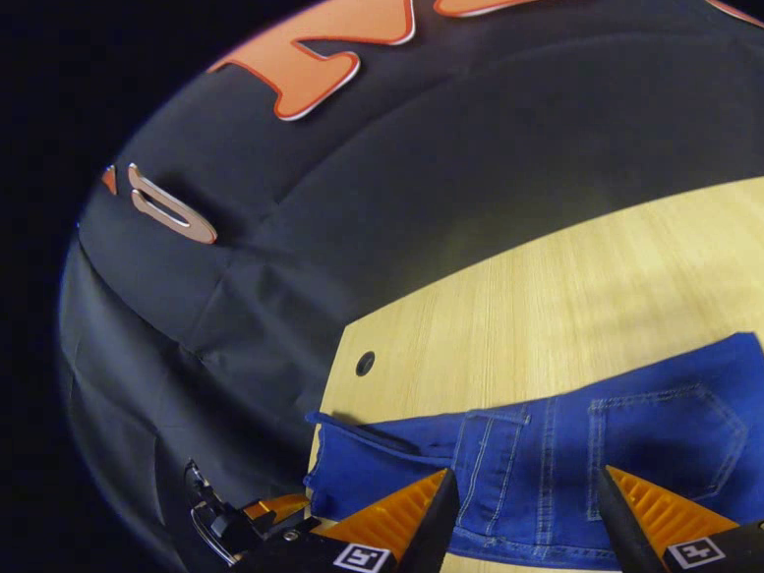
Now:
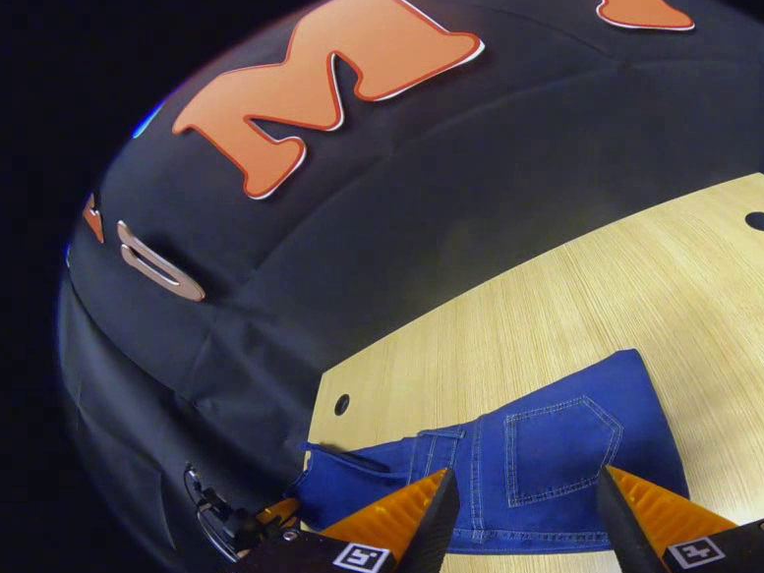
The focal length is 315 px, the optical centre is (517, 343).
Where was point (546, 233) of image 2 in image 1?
[634, 186]
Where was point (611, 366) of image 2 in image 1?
[728, 349]
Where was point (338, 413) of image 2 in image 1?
[360, 373]
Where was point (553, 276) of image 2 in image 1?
[638, 236]
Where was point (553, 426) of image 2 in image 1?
[646, 419]
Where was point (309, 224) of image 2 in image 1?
[349, 145]
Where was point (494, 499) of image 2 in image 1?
[560, 508]
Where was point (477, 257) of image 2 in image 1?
[551, 203]
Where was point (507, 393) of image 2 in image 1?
[583, 369]
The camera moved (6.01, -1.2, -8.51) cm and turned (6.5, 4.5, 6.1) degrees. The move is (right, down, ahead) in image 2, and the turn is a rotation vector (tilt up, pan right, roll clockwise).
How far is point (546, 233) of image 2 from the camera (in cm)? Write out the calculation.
In image 1: (634, 186)
Lens distortion: too large to triangulate
Depth by eye ≈ 48.4 cm
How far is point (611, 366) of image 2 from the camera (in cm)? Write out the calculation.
In image 1: (728, 349)
Lens distortion: too large to triangulate
Depth by eye ≈ 33.7 cm
